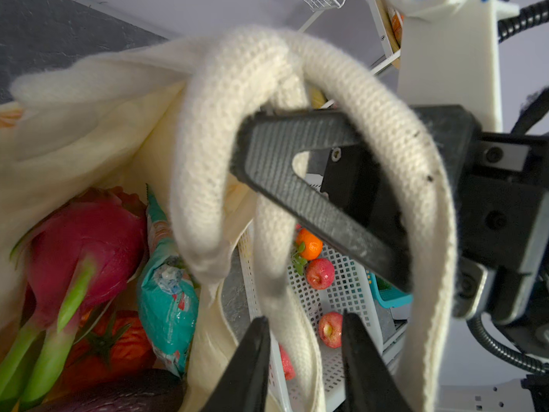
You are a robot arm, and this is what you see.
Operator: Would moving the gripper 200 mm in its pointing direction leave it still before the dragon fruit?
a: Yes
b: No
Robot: b
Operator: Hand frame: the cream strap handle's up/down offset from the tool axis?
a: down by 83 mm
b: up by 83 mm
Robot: b
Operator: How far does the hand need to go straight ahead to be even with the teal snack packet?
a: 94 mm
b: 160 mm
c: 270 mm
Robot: a
